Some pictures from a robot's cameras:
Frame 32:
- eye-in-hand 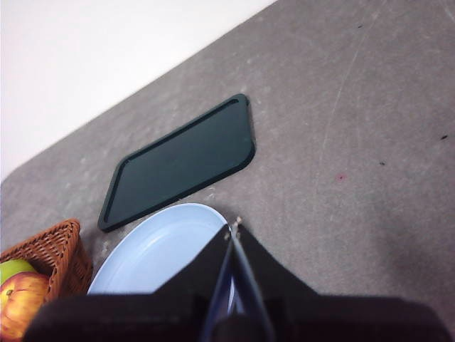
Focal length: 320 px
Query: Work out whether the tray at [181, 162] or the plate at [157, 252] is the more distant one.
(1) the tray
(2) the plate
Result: 1
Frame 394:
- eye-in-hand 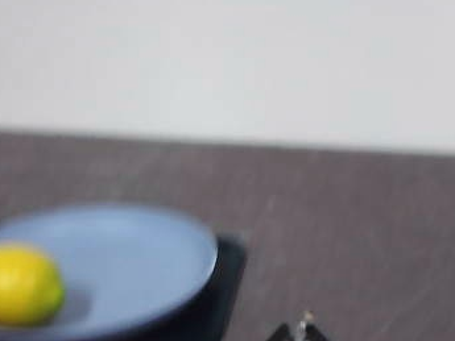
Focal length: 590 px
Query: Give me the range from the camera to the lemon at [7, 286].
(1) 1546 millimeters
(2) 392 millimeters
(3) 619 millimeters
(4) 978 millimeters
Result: 2
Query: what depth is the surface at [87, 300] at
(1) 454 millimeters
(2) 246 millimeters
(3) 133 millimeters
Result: 1
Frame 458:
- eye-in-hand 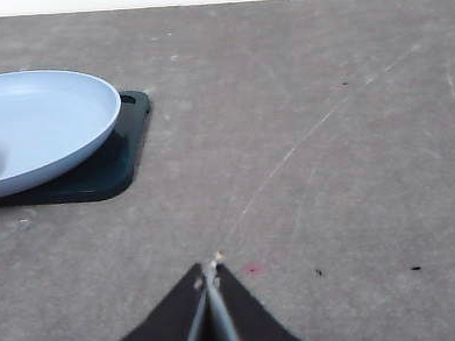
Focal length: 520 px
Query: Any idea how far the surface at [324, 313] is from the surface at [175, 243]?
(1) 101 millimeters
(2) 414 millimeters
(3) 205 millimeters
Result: 1
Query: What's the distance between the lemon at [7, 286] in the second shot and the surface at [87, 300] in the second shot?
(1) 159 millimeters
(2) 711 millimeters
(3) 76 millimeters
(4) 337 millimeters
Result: 3
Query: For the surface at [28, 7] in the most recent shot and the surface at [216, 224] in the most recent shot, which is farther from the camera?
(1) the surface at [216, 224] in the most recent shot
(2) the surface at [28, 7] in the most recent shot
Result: 2
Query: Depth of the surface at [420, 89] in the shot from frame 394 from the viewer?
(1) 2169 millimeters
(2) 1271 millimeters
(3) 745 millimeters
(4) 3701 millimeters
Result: 3
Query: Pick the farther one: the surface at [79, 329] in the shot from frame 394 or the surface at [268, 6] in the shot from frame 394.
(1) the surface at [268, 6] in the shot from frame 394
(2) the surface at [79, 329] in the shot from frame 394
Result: 1
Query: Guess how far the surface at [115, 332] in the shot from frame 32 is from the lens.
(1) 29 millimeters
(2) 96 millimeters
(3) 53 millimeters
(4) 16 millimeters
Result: 3
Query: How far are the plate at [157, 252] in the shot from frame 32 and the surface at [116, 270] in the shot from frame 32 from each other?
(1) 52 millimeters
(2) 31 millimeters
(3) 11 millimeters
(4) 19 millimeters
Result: 1
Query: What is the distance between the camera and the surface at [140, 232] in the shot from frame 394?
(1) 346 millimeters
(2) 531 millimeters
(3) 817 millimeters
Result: 2
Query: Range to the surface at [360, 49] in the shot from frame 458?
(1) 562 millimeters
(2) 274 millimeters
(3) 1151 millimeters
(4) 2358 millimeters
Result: 1
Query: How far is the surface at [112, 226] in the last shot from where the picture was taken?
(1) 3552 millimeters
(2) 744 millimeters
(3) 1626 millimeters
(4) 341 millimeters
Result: 4
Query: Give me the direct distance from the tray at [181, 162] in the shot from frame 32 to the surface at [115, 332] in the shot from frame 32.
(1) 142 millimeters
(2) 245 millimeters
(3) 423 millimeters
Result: 3
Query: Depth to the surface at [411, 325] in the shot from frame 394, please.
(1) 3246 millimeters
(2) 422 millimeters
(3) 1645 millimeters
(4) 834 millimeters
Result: 2
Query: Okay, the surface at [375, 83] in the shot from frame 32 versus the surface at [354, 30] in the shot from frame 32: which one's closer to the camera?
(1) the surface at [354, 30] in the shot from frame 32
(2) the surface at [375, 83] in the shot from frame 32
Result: 2
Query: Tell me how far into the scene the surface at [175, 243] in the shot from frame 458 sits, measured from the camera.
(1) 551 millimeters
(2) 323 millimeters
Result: 2
